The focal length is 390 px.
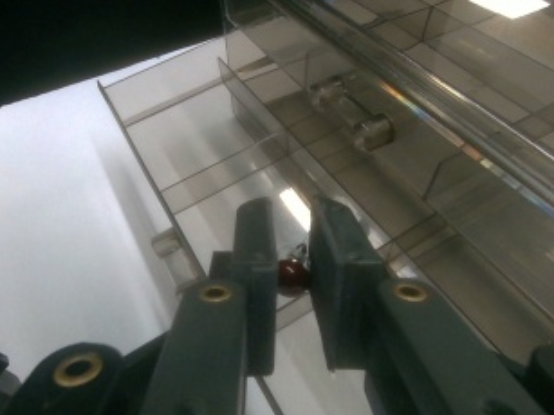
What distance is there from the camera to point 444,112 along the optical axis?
0.366ft

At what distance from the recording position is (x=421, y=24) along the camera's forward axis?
0.181 m

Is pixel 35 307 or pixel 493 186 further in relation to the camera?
pixel 35 307

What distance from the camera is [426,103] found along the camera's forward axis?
115 millimetres

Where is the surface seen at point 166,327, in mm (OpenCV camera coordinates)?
(-51, 56, 179)

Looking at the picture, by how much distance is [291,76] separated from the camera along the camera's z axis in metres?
0.173

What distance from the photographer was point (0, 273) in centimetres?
19.6

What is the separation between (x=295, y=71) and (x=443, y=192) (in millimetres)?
83

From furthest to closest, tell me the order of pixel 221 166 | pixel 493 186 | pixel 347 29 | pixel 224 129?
pixel 224 129
pixel 221 166
pixel 347 29
pixel 493 186

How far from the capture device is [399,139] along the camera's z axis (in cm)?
12.9

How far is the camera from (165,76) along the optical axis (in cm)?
21.6

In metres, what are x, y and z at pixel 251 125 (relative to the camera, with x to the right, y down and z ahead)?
(-0.016, -0.050, 0.237)

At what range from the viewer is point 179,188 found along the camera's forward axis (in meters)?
0.170

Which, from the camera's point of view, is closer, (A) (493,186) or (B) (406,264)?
(A) (493,186)

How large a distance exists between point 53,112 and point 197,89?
12.2cm

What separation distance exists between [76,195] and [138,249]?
0.193 feet

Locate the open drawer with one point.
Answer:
(253, 168)

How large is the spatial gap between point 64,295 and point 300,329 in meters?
0.117
